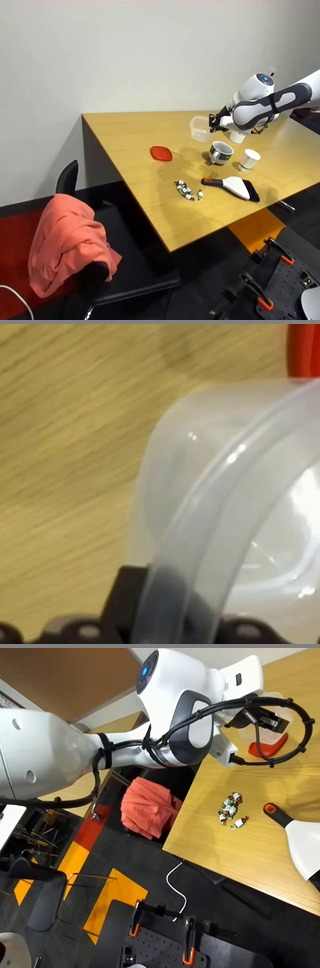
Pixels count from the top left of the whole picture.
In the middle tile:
Find the depth of the surface at (121, 534). Give it in cm.
I'd estimate 45.3 centimeters.
Is it the case that the surface at (130, 491) lies farther from the camera than the surface at (127, 595)? Write 1 for yes and 0 for no.
1
the depth at the surface at (65, 377)? Give it in cm.
35.7 centimeters or so.
Tell me the distance from the viewpoint to the surface at (0, 510). Give it in cm.
About 40.7 centimeters from the camera.
